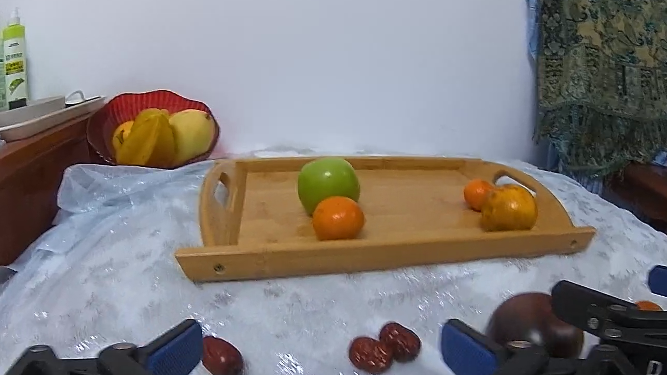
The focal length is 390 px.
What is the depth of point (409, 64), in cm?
72.7
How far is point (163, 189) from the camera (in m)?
0.45
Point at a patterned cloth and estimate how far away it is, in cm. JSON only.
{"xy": [613, 47], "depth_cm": 65.2}
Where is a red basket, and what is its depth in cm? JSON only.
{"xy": [124, 106], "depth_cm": 59.7}
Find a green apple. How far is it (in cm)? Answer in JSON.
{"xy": [328, 176], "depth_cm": 34.9}
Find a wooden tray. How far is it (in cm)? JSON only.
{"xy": [256, 232], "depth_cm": 34.1}
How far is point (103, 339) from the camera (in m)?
0.22
